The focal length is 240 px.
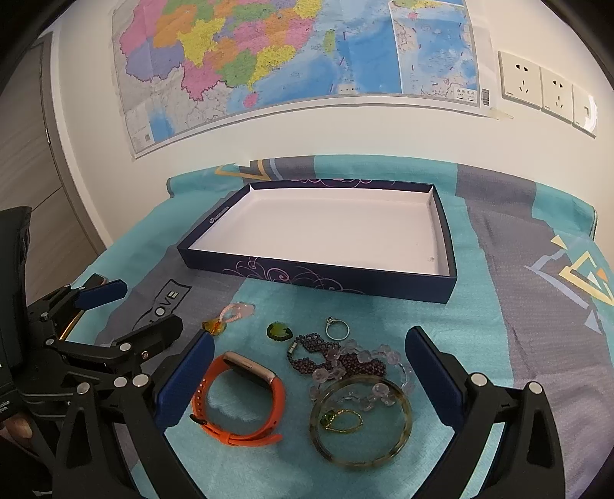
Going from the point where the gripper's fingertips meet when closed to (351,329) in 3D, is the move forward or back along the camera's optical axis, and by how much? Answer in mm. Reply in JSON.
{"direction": "forward", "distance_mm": 48}

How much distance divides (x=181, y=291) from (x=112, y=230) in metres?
1.205

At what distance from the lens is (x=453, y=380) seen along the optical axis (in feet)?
0.212

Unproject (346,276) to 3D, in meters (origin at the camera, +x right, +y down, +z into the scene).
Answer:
(0.032, 0.009, 0.192)

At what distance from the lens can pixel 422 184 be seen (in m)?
0.287

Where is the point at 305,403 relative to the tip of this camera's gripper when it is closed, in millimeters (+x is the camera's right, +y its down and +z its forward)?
(-3, 55, 8)

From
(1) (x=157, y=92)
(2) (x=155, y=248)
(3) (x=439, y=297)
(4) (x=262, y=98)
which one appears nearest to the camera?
(3) (x=439, y=297)

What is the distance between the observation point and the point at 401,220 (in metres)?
0.277

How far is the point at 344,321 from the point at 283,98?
0.394 m

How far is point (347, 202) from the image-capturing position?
32.8 cm

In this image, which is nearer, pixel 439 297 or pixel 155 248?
pixel 439 297

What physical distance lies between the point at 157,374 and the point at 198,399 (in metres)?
0.094

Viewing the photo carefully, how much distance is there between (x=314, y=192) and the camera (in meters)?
0.347

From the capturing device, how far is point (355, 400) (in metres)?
0.133

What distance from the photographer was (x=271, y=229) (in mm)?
305

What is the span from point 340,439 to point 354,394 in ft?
0.106

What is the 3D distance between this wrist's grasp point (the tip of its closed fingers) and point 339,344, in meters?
0.049

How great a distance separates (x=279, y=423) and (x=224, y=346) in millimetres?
82

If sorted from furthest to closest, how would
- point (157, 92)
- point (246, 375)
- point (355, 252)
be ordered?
point (157, 92)
point (355, 252)
point (246, 375)

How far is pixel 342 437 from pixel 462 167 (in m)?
0.408

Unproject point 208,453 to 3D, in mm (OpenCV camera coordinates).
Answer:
(-67, 128, 111)

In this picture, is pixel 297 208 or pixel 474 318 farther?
pixel 297 208

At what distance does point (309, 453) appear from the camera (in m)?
0.110

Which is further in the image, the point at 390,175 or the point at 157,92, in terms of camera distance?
the point at 157,92

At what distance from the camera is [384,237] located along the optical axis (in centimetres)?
25.6

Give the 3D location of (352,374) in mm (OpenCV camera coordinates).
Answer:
(30, 73, 145)

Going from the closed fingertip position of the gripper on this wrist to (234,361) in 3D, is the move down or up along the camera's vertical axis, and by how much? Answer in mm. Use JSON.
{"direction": "down", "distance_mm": 29}
